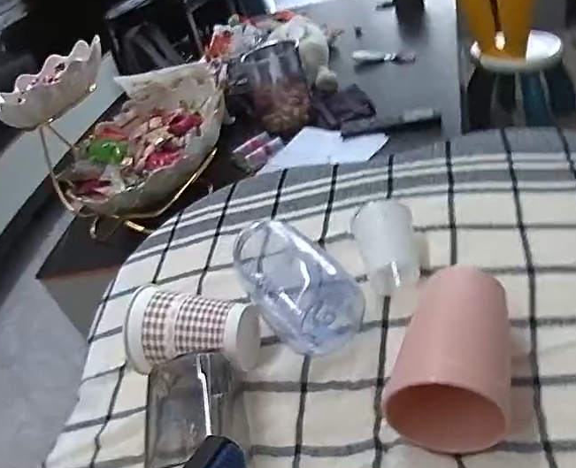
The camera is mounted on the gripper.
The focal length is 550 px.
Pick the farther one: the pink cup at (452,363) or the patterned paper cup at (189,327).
The patterned paper cup.
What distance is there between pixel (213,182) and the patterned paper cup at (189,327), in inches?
19.6 inches.
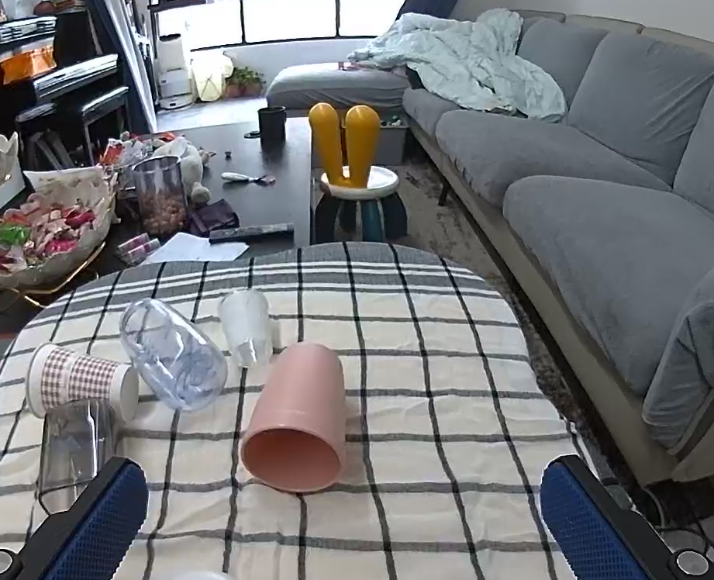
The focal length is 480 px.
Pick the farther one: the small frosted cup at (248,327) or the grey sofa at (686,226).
The grey sofa.
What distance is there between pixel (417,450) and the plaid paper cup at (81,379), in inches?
11.3 inches.
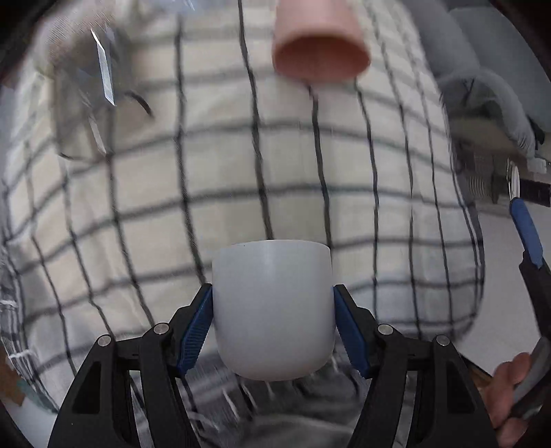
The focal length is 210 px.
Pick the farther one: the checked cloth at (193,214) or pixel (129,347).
The checked cloth at (193,214).
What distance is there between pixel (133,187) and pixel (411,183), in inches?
10.6 inches.
